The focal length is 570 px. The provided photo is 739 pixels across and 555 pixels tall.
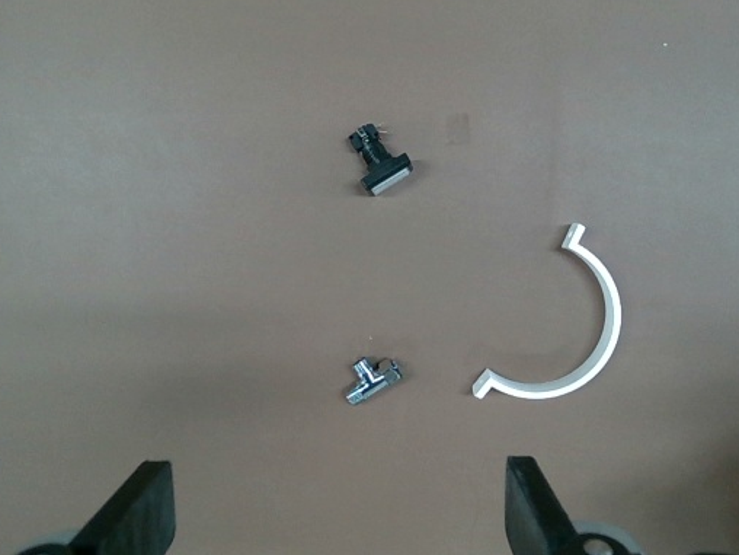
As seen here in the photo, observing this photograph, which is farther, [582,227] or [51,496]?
[51,496]

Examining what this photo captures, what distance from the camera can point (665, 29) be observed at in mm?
523

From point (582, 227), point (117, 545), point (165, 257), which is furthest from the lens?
point (165, 257)

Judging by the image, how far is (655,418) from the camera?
0.562 meters

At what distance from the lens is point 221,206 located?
0.564m

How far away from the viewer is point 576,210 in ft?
1.788

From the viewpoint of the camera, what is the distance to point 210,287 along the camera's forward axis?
0.573 meters

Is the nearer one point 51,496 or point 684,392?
point 684,392

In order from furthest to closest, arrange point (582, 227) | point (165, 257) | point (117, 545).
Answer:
1. point (165, 257)
2. point (582, 227)
3. point (117, 545)

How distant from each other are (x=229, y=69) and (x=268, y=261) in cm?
19.3

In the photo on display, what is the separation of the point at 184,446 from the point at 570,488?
39.9 centimetres

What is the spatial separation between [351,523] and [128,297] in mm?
326

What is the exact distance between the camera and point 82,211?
57.2 cm

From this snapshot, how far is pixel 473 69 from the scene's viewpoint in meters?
0.536

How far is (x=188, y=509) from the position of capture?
598 millimetres

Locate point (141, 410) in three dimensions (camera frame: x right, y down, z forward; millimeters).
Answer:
(-236, 137, 590)

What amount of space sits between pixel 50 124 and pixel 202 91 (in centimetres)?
16.1

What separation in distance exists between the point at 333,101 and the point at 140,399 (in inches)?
14.29

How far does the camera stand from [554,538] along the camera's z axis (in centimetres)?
11.5

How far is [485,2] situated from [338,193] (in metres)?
0.231

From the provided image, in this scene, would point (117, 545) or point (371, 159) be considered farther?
point (371, 159)

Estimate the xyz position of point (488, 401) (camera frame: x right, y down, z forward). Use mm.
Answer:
(119, 124, 569)

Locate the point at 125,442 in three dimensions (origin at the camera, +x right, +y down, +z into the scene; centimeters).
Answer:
(-25.4, 17.1, 59.4)
